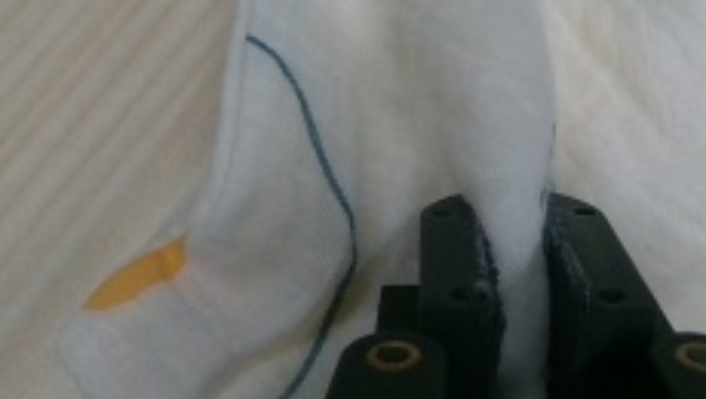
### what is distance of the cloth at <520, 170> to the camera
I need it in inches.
It's about 3.6 inches away.

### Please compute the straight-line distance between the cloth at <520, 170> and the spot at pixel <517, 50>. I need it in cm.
Somewhere around 1.8 centimeters.

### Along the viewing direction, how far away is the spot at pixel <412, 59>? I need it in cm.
About 10.3 centimeters from the camera.

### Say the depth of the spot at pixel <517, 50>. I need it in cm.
9.6 centimeters.

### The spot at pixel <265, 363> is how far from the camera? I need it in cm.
It's roughly 10.4 centimeters from the lens.

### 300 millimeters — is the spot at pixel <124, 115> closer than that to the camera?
Yep.

